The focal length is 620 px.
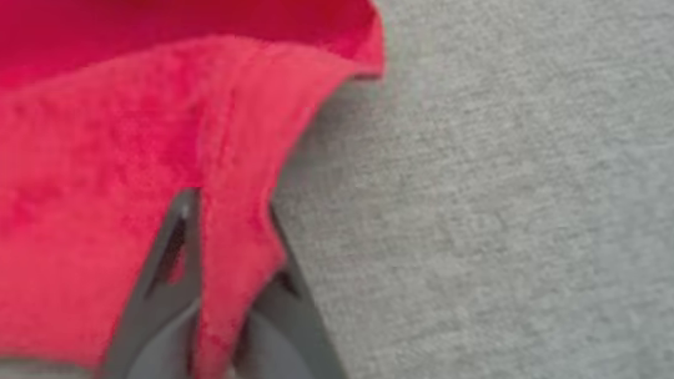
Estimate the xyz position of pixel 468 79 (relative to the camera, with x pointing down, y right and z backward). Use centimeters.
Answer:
(-2.6, 3.0, -15.2)

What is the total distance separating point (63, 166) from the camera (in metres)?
0.125

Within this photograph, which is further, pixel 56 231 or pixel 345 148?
pixel 345 148

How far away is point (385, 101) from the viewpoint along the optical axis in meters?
0.147

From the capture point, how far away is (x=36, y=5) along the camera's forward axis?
14.0cm

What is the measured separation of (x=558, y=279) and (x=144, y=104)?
88 mm

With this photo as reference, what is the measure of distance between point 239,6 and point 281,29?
12mm

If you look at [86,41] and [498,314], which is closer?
[498,314]

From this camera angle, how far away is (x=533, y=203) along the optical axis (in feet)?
0.433

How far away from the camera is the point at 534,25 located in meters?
0.163

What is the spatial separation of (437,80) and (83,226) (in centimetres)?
8.7

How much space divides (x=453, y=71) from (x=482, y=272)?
0.172ft

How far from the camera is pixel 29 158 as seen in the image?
12.5 centimetres

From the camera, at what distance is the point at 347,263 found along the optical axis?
123 mm

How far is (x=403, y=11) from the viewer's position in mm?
166

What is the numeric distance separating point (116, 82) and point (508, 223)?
0.285 feet

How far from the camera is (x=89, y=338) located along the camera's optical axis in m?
0.105

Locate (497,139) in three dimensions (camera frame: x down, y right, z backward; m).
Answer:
(-0.011, 0.033, -0.141)

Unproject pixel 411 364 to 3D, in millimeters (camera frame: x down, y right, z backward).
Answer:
(30, 12, -113)

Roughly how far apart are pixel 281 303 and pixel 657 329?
72mm
